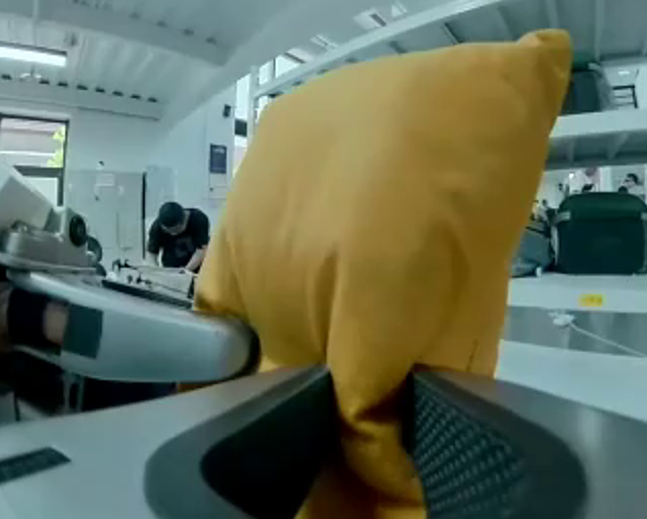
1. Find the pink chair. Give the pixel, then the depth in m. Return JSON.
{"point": null, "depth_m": null}
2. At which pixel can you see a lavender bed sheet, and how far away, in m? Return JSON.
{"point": null, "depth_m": null}
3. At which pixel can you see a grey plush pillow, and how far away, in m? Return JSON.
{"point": null, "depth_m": null}
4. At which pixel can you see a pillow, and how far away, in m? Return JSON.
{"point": [374, 252], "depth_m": 0.10}
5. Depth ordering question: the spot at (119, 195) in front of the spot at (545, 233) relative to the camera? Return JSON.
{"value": false}
